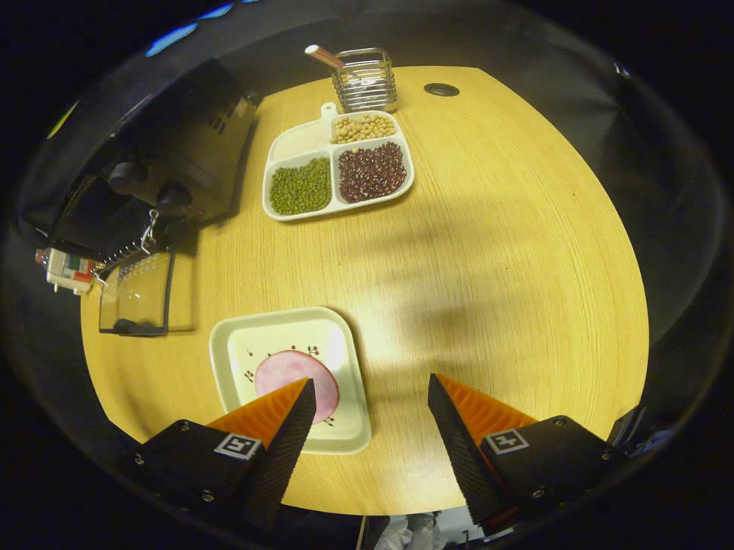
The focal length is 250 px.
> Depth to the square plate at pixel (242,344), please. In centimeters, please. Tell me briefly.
24.3cm, roughly.
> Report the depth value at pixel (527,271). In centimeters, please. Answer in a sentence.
I'd estimate 20.2cm.
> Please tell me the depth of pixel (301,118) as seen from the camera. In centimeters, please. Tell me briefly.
About 33.9cm from the camera.
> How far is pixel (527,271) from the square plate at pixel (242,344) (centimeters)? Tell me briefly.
Approximately 31.3cm.
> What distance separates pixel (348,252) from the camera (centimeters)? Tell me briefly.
Estimated at 24.6cm.
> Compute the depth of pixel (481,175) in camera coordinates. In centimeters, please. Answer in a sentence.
That's 24.0cm.
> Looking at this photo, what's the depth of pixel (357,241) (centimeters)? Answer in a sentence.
It's roughly 24.8cm from the lens.
